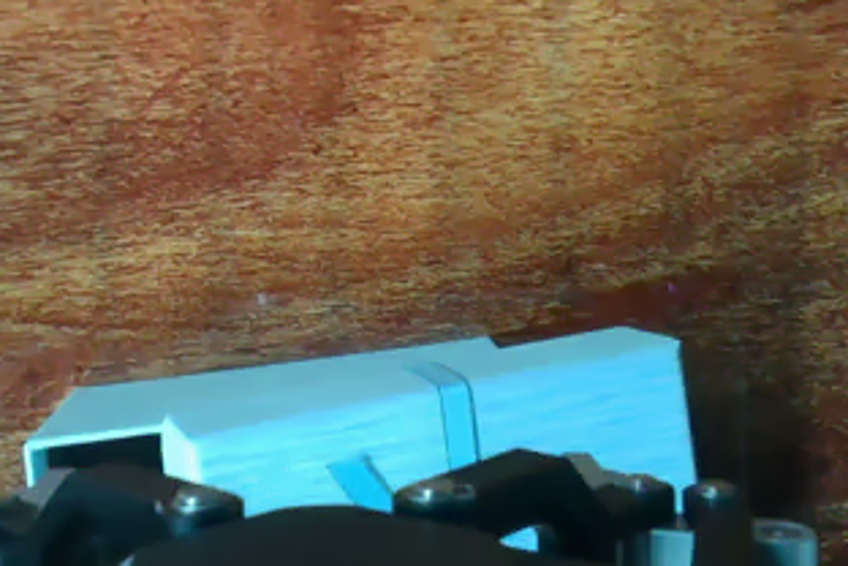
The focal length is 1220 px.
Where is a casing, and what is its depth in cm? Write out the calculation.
Position in the image: (398, 414)
Edges: (23, 453), (687, 403)
Size in the image = √((687 − 23)² + (453 − 403)²) = 666 px
True size ≈ 19.1 cm
Depth = focal length × true size / size in the image = 1220 × 19.1 / 666 = 35.0 cm
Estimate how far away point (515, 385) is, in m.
0.35
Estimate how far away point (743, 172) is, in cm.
42.7
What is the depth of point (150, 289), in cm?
42.3
